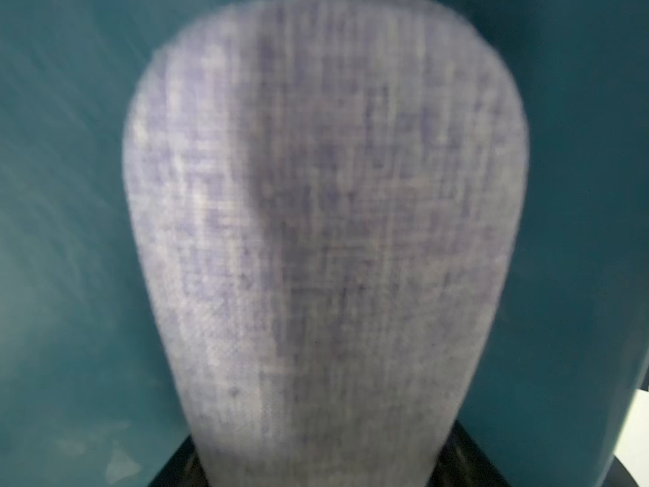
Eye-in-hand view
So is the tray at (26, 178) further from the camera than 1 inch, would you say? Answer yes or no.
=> yes
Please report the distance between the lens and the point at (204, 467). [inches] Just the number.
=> 2.4
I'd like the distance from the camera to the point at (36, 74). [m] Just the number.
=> 0.049
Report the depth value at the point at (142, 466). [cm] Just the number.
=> 9.2
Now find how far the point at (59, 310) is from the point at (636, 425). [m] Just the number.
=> 0.480
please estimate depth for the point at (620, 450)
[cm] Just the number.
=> 34.4
